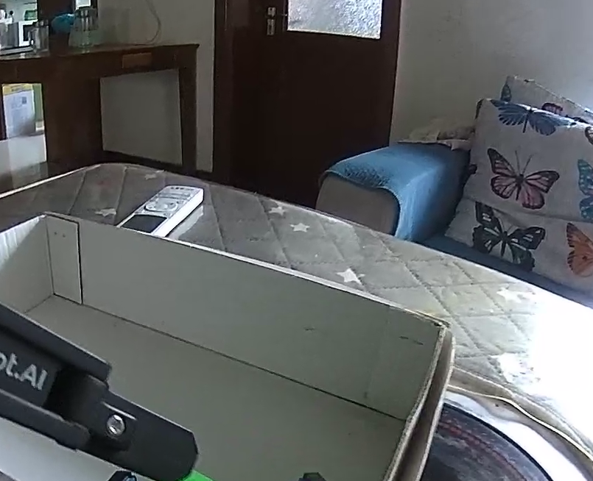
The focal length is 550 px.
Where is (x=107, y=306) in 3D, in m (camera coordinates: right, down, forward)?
(-0.125, 0.042, 0.348)

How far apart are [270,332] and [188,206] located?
291 mm

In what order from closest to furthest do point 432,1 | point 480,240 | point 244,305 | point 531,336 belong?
point 244,305 < point 531,336 < point 480,240 < point 432,1

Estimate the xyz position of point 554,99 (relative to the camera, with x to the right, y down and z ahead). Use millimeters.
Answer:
(794, -462, 1528)

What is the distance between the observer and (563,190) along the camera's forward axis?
1.396 m

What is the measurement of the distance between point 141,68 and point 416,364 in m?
2.253

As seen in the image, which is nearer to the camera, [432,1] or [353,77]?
[432,1]

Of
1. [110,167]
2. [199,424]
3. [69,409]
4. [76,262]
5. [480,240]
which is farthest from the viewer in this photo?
[480,240]

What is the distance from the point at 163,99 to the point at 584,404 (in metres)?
2.604

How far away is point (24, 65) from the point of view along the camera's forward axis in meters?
2.089

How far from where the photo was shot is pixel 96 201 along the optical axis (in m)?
0.588

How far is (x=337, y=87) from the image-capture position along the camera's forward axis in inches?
92.38

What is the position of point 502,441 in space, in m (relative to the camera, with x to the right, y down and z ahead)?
(0.123, 0.110, 0.288)

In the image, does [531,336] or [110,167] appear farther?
[110,167]

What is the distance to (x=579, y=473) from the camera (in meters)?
0.266

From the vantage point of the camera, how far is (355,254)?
501 mm

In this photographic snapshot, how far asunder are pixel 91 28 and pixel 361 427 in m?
2.772

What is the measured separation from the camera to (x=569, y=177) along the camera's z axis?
1.389 metres

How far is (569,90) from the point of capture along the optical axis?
5.456ft

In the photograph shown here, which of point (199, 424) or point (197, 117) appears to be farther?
point (197, 117)

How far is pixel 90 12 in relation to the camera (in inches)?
101.21

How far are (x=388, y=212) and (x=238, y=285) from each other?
98.0cm

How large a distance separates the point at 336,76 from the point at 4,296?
7.158 feet
